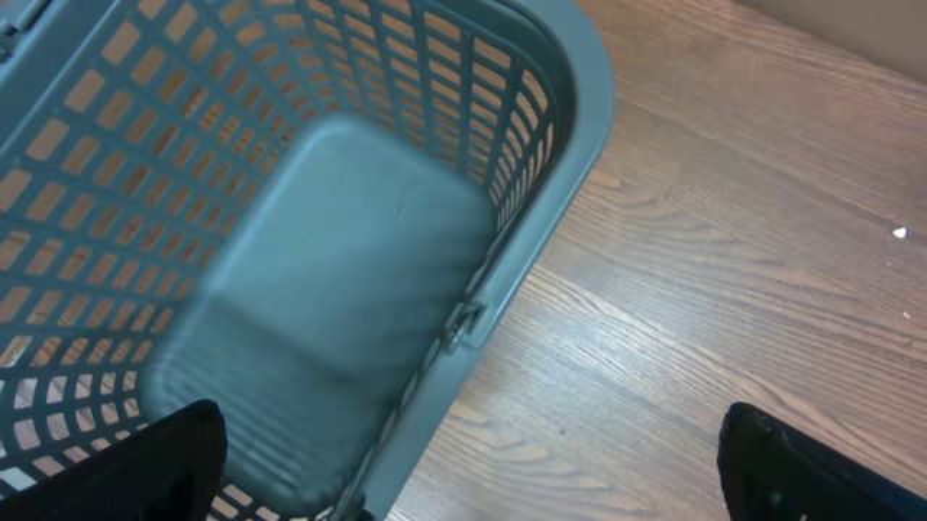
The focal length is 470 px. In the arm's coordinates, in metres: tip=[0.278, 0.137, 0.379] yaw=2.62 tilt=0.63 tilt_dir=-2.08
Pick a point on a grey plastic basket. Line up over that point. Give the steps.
Grey plastic basket: pixel (571, 100)
Spot straight below the gripper: (465, 384)
Offset right in the image ≈ 0.048 m
Offset up in the image ≈ 0.130 m
Image right, in the arm's axes = (cos(yaw), sin(yaw)) = (cos(2.62), sin(2.62)) = (-0.867, 0.498)
Image up, in the arm's axes = (-sin(yaw), cos(yaw)) = (-0.498, -0.867)
Move = offset right · image right + offset up · image up = 0.048 · (-0.867, 0.498) + 0.130 · (-0.498, -0.867) = (-0.106, -0.089) m
New position = tip + move = (0.278, 0.137) + (-0.106, -0.089) = (0.172, 0.048) m
Length of the move = √((-0.106)² + (-0.089)²) = 0.138 m
Lined up already (within 0.02 m)? 0.138 ≥ 0.02, so no
